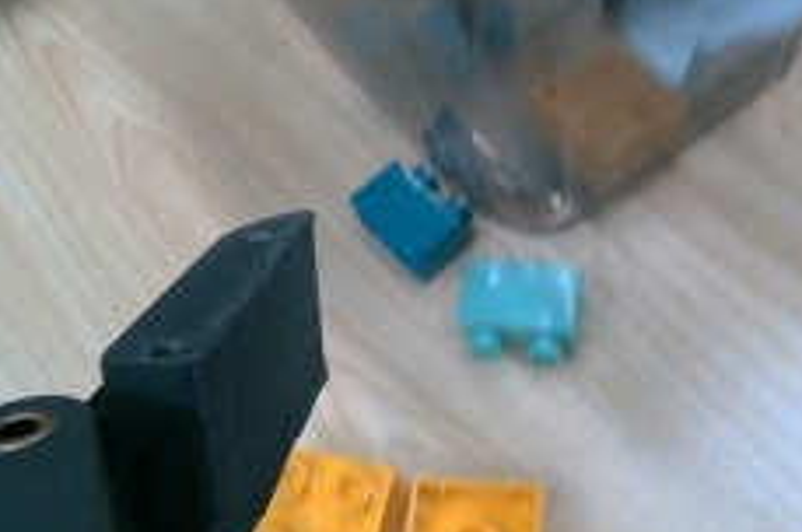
The dark blue brick seen at (411, 215), length end to end? Say it as you would aloud. three centimetres
width check, the light teal brick seen at (523, 306) vs 1 centimetre: is it wider
Answer yes or no. yes
Grasp planning: width of the dark blue brick seen at (411, 215)? Say it as you would aloud. two centimetres
Could you estimate how far the dark blue brick seen at (411, 215) is from the camera? Say it as you would aloud. twenty-two centimetres
how far away is the light teal brick seen at (523, 306) from the camera in this shot
Say it as you would aloud. twenty centimetres
